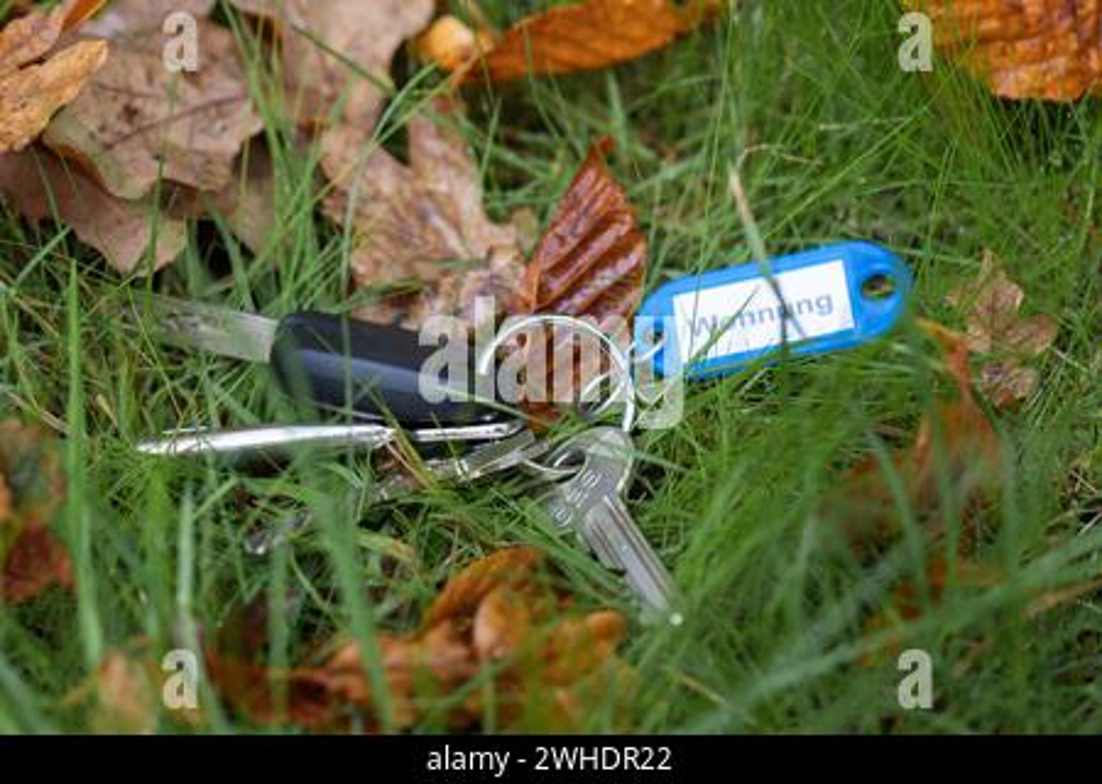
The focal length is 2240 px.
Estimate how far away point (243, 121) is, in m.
0.46
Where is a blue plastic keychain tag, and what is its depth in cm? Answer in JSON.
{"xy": [772, 309], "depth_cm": 42.9}
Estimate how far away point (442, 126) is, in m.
0.47
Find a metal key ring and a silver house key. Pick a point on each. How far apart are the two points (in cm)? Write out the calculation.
Metal key ring: pixel (579, 329), depth ≈ 42.8 cm
Silver house key: pixel (608, 515), depth ≈ 40.7 cm
Gap across the image ≈ 3.5 cm
Depth gap = 42.8 − 40.7 = 2.1 cm
Distance = √(gap across the image² + depth gap²) = √(3.5² + 2.1²) = 4.1 cm
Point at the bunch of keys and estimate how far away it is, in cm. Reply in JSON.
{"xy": [500, 442], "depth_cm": 41.7}
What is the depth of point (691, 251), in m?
0.46
